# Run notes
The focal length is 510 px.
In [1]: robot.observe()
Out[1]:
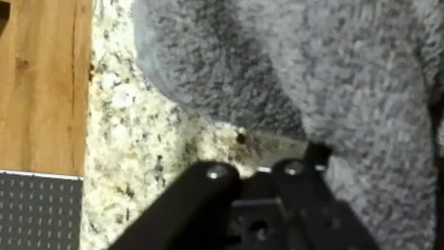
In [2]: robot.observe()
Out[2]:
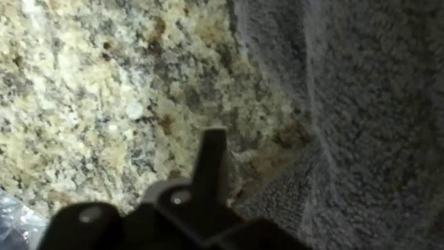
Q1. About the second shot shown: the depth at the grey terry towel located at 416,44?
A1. 154 mm

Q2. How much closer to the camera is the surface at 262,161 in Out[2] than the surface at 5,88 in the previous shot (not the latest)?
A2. 989 mm

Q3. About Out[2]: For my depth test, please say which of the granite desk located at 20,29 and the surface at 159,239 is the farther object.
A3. the granite desk located at 20,29

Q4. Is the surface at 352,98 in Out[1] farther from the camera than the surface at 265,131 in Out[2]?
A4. no

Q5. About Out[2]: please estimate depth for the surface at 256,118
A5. 252 mm

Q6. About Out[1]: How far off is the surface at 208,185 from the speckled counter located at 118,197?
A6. 153 mm

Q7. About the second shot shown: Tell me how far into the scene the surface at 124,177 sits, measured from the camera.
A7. 282 mm

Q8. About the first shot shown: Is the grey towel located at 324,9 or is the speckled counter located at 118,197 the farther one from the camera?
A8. the speckled counter

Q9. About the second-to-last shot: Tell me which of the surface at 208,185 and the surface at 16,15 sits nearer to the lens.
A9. the surface at 208,185

